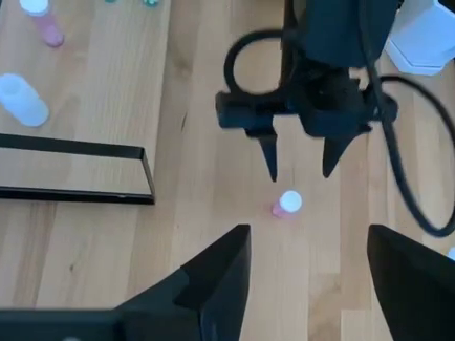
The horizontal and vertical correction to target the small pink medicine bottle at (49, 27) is 26.9 cm left and 9.1 cm up.
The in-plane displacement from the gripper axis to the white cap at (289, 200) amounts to 1.2 cm right and 11.2 cm down.
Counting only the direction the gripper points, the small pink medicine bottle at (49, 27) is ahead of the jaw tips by 33.0 cm.
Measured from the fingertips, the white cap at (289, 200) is 31.8 cm away.
